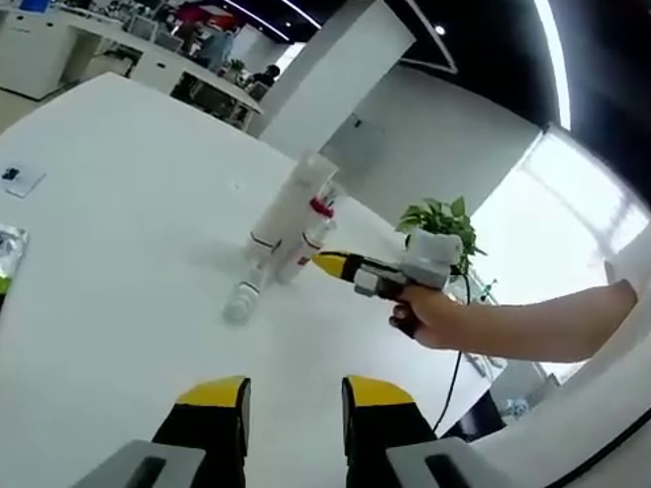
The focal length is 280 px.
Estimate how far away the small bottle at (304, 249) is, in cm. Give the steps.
Physical span: about 12.9 cm
Edge pixels: (288, 282), (326, 207)
Apparent span = sqrt((326 - 288)^2 + (282 - 207)^2) = 84 px
Depth = focal length * physical span / apparent span = 280 * 12.9 / 84 = 43.0 cm
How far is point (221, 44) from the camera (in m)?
3.060
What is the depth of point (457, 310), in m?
0.309
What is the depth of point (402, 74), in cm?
309.1
